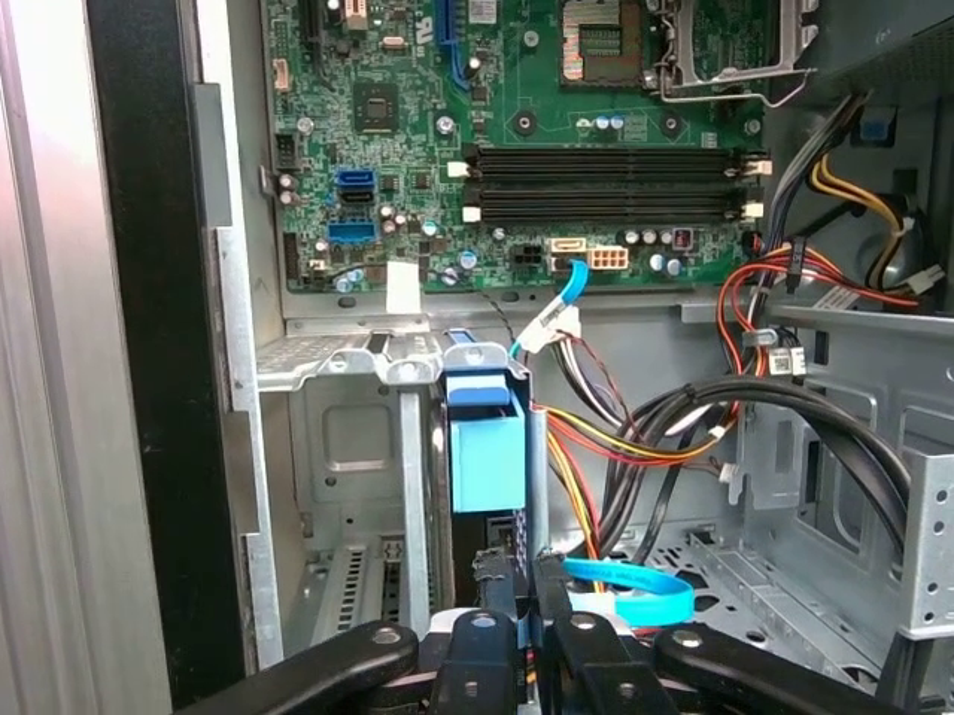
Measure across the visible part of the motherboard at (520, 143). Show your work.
Real size ≈ 24.4 cm
Endpoints: (274, 147), (760, 141)
Size in pixels = √((760 - 274)² + (147 - 141)²) = 486 px
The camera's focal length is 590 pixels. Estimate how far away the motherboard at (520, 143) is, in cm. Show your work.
Depth = focal length · real size / size in pixels = 590 · 24.4 / 486 = 29.6 cm
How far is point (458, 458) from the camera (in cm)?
16.5
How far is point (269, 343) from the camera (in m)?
0.264
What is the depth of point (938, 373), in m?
0.209
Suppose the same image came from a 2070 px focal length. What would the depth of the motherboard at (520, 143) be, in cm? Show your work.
Depth = focal length · real size / size in pixels = 2070 · 24.4 / 486 = 103.9 cm
